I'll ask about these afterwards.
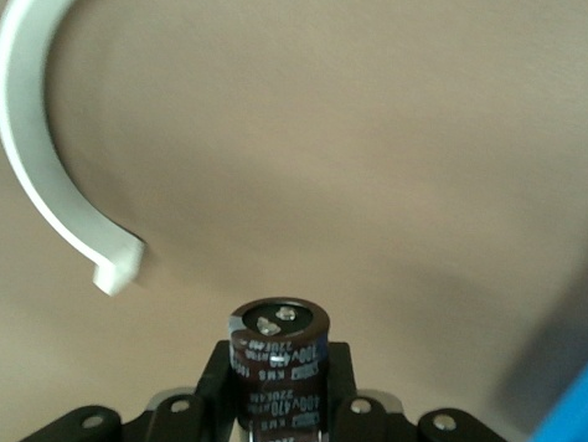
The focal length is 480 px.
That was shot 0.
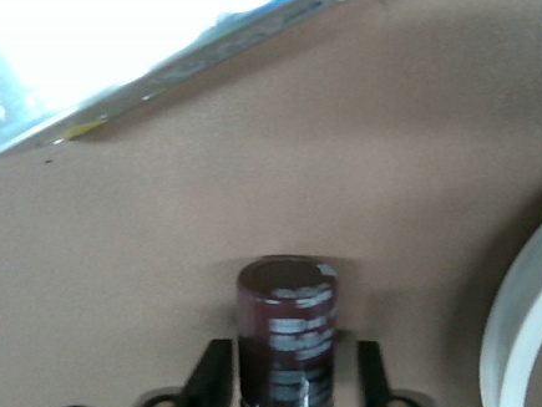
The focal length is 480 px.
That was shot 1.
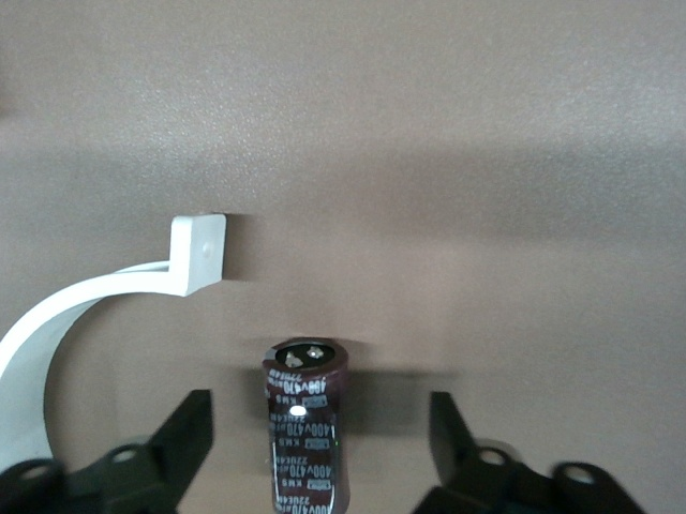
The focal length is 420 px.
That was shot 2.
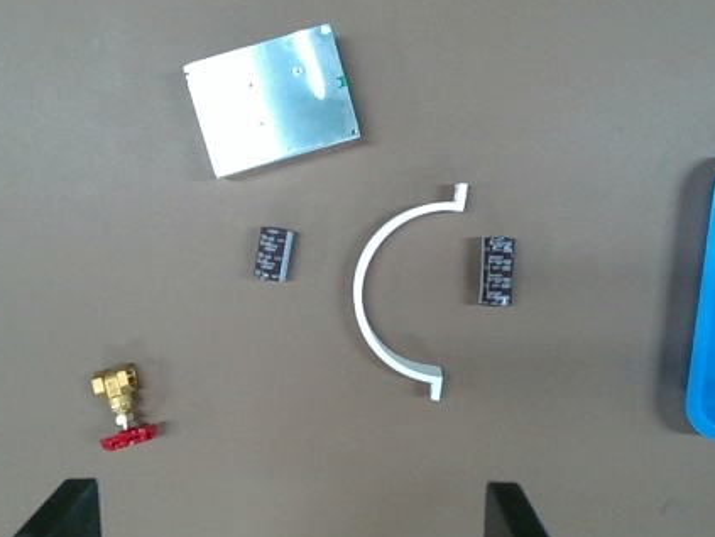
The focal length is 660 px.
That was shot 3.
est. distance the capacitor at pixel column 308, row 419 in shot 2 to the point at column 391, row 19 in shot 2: 13.0 cm
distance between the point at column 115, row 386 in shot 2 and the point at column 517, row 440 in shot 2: 16.5 cm
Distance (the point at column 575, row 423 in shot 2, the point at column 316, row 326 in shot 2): 10.4 cm
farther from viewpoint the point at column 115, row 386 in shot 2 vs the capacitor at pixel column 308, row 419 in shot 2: the point at column 115, row 386 in shot 2
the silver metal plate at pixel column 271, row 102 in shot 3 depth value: 55.8 cm
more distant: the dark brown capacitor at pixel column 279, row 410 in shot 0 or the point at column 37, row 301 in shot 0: the point at column 37, row 301 in shot 0
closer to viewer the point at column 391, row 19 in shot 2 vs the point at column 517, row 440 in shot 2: the point at column 391, row 19 in shot 2
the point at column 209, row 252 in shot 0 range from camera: 27.0 cm
